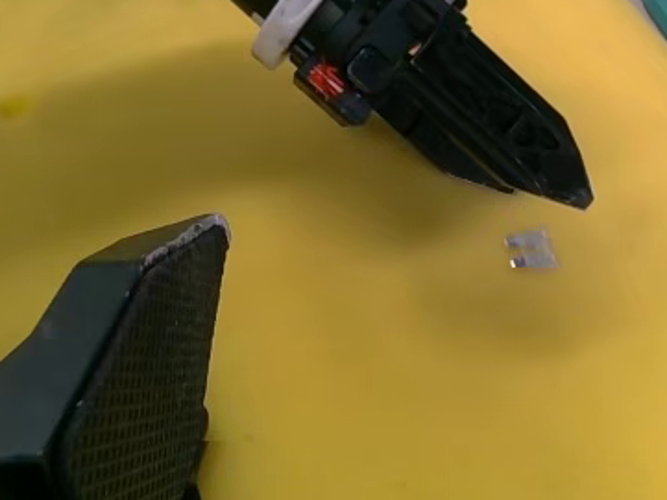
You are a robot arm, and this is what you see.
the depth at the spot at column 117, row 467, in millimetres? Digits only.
71
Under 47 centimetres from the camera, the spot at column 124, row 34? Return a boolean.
True
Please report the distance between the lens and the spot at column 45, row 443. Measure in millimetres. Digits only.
60
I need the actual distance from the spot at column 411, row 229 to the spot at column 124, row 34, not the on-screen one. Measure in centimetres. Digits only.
14.2
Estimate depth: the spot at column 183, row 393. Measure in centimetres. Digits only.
8.9
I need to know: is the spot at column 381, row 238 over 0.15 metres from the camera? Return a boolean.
True
